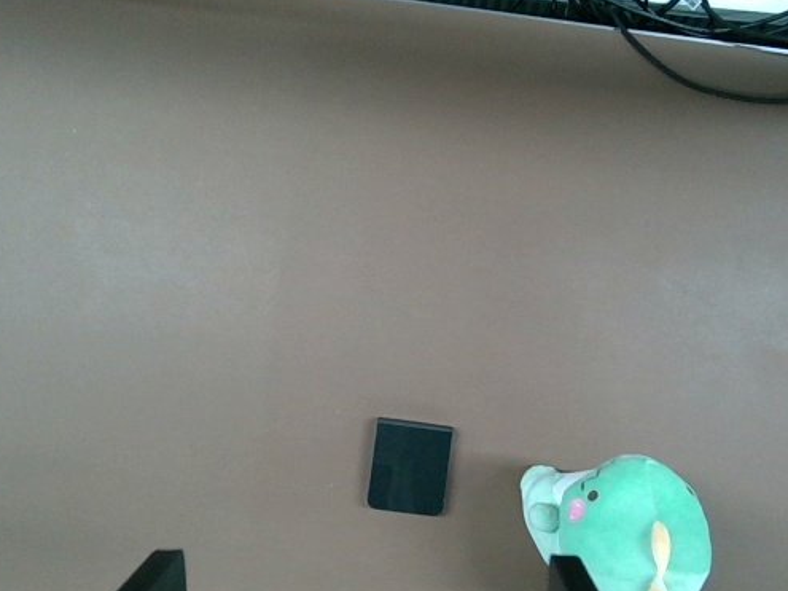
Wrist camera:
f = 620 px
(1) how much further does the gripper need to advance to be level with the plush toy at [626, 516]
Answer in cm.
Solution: About 24 centimetres
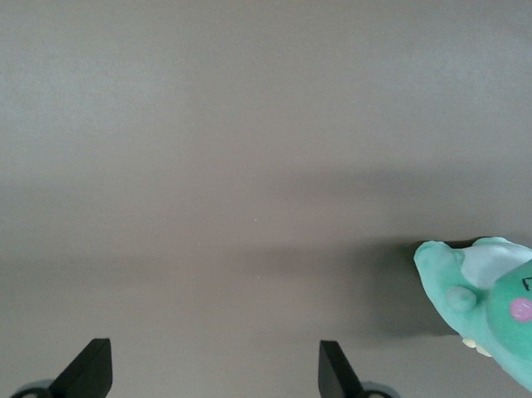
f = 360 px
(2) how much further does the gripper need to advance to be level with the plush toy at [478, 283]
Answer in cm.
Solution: About 14 centimetres
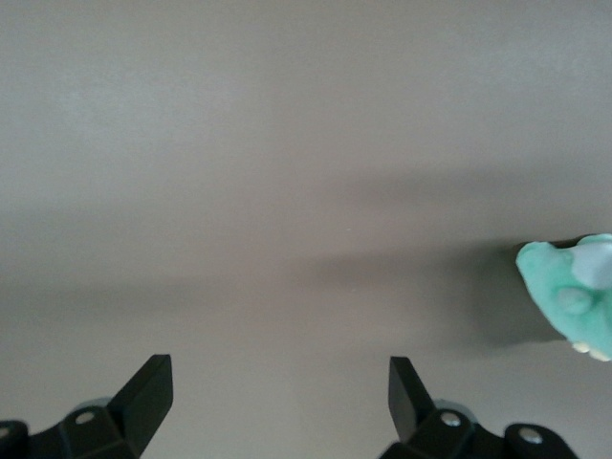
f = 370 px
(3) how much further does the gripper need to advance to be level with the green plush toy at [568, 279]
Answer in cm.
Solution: About 16 centimetres
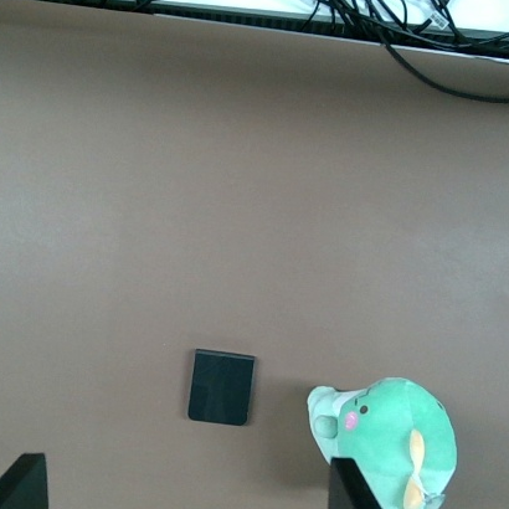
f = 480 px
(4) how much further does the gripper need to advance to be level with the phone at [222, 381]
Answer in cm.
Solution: About 41 centimetres
